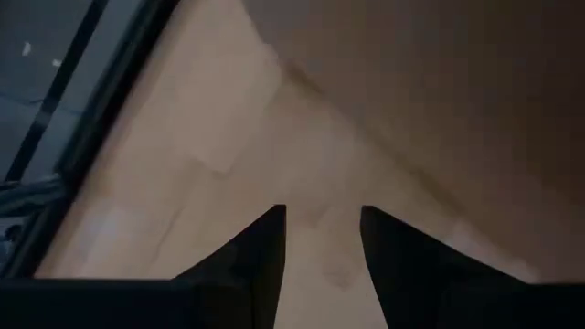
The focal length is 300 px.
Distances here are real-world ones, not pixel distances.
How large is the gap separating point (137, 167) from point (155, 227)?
56 millimetres

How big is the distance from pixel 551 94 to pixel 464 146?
7.0 cm

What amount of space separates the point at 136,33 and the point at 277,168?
17.5 cm

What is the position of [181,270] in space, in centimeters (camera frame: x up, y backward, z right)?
(-8.9, -25.1, -9.6)

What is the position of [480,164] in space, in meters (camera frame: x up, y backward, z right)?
(0.001, -0.213, 0.135)

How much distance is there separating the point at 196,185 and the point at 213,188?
0.016m

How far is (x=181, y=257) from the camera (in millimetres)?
252

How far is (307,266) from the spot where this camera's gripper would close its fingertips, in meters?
0.134

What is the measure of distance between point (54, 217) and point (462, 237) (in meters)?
0.347

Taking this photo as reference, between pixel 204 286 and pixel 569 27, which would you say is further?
pixel 569 27

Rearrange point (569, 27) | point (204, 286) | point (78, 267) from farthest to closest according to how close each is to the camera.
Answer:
point (78, 267)
point (569, 27)
point (204, 286)

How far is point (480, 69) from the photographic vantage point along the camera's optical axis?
22.1 centimetres

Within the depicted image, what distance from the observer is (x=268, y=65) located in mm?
250

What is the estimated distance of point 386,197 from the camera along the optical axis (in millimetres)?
224

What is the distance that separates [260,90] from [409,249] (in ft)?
0.671

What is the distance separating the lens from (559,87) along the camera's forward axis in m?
0.210

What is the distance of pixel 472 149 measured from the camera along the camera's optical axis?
0.709ft

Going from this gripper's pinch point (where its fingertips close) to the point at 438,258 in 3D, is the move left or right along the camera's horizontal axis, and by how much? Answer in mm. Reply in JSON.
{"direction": "right", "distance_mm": 22}

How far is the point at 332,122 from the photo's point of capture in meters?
0.236

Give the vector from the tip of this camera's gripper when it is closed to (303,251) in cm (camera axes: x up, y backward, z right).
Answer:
(-4.8, -12.2, -0.3)

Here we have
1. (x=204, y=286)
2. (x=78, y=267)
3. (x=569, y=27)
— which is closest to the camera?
(x=204, y=286)

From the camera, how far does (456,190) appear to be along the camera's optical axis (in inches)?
8.43

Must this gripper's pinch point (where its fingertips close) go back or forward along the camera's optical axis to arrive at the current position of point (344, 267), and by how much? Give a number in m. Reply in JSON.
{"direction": "forward", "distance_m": 0.114}

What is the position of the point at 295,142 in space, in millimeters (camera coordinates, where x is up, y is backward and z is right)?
(20, -240, 1)

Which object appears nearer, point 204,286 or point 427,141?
point 204,286

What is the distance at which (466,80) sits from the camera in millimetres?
222

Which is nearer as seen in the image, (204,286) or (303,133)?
(204,286)
